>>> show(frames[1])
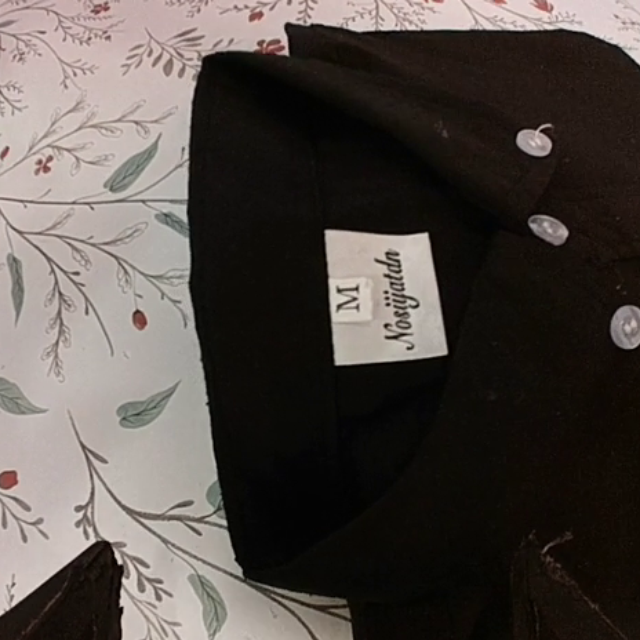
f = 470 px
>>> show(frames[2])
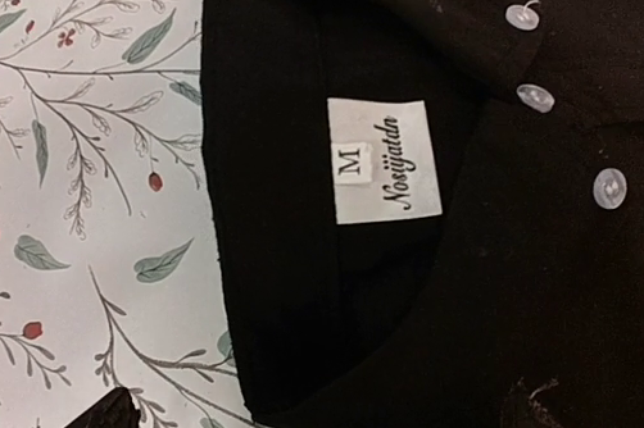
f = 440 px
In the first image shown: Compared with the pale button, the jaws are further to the left in the image.
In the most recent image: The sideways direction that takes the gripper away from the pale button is left.
